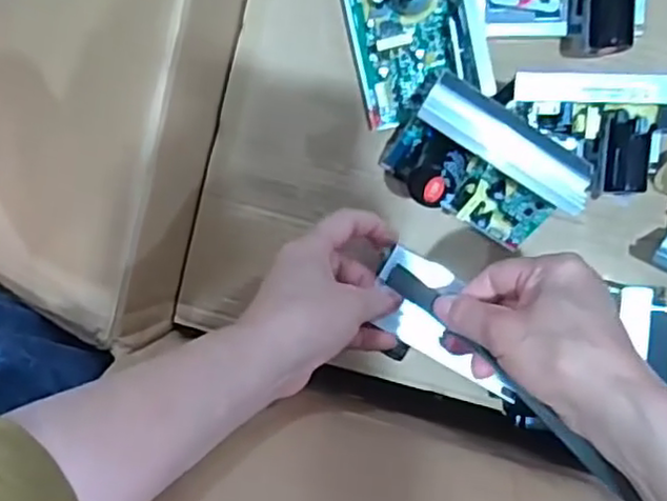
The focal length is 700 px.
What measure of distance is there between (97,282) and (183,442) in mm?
156

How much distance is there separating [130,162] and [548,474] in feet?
1.012

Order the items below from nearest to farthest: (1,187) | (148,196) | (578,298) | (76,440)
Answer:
(76,440) < (578,298) < (148,196) < (1,187)

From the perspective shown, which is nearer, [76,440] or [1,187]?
[76,440]

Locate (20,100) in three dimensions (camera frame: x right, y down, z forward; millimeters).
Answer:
(-219, -103, 479)

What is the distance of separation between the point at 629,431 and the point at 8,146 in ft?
1.419

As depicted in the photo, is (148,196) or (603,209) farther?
(603,209)

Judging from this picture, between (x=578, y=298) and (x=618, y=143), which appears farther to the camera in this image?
(x=618, y=143)

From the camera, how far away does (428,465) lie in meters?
0.381

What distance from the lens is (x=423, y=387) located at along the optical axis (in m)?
0.519

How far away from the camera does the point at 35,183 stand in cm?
47.0

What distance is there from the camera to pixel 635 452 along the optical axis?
0.306 meters

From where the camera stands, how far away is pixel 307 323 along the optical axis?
35.4 centimetres

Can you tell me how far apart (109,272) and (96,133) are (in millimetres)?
88

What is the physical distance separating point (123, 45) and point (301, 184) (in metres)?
0.157

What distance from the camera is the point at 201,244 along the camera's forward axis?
1.674 feet

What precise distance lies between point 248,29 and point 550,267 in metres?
0.274

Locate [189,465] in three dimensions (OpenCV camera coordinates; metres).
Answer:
(-0.069, 0.102, 0.317)

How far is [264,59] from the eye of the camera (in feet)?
1.656

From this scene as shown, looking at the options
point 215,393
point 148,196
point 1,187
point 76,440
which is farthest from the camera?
point 1,187

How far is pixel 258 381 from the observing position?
13.30 inches

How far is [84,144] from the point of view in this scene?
1.431 feet

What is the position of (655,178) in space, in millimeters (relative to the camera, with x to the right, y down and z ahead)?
(218, -47, 499)
